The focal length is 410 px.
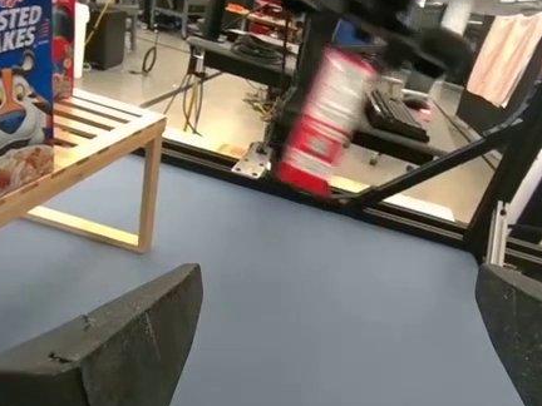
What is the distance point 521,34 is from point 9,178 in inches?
224.92

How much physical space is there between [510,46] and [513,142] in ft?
16.89

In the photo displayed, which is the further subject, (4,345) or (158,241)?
(158,241)

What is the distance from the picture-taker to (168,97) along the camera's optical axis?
402.3 centimetres

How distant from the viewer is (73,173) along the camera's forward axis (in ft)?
1.01

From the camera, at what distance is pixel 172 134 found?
83.4 cm

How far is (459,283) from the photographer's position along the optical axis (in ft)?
1.96

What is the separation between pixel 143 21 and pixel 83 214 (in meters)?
5.61

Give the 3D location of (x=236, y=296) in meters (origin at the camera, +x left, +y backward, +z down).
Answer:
(0.038, -0.468, 0.107)

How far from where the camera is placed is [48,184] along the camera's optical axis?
0.926 ft

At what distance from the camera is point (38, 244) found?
0.47 metres

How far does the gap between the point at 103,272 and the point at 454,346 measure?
0.41 meters

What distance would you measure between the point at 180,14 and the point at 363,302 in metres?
5.91

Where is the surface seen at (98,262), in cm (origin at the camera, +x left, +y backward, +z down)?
(19.2, -46.9, 6.7)

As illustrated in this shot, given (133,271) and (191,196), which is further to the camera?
(191,196)

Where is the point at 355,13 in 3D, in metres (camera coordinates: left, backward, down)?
(-0.075, -0.356, -0.168)

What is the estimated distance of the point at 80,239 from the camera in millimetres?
498

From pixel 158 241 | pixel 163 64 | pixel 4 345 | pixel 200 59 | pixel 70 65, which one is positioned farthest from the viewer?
pixel 163 64

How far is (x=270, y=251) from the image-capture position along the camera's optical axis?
56.4 cm

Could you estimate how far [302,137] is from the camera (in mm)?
359

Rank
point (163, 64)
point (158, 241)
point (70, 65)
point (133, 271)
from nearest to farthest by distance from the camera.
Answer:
1. point (70, 65)
2. point (133, 271)
3. point (158, 241)
4. point (163, 64)

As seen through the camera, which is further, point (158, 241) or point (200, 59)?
point (200, 59)

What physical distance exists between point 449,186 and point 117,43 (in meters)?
3.66
